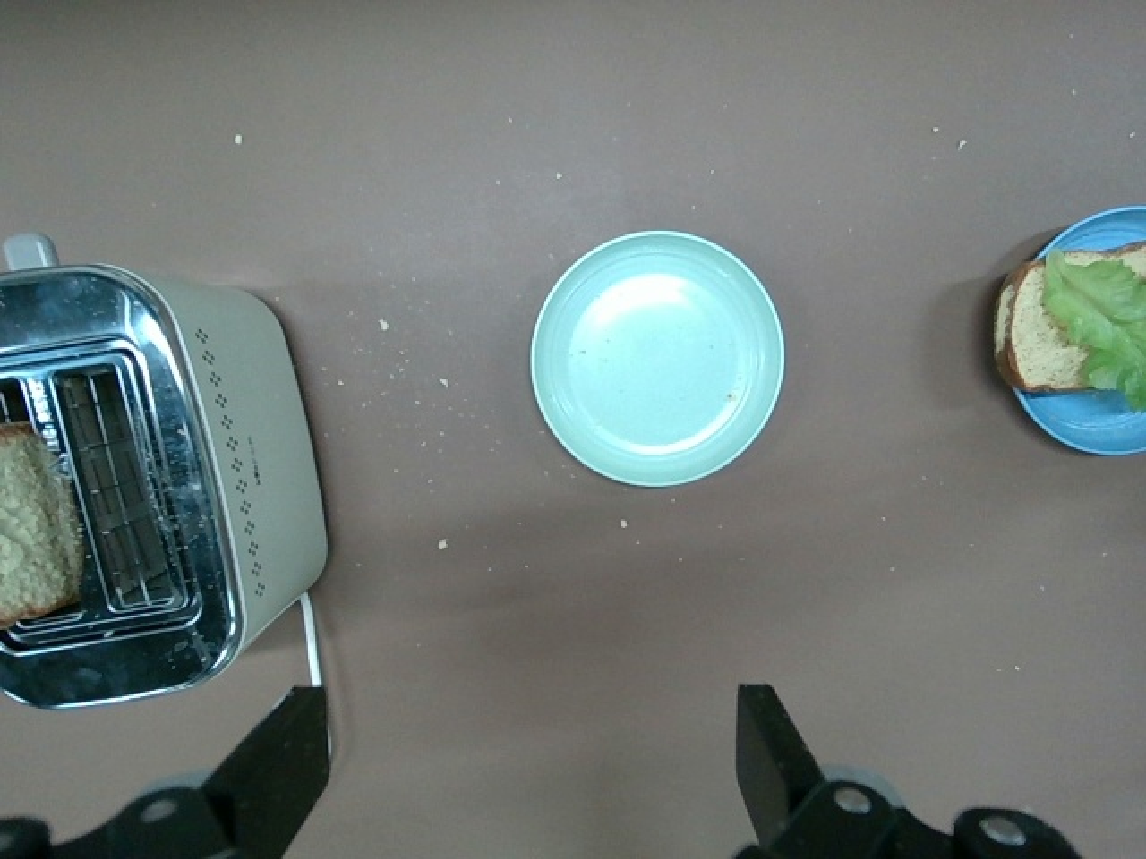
[request] Tell me the width of the blue plate at [658, 339] in the real world.
[reply] roughly 19.9 cm
[request] what depth is the bread at [42, 544] at
[reply] roughly 38.7 cm
[request] Which is farther from the spot the photo was taken from, the blue plate at [658, 339] or the toaster?
[reply] the blue plate
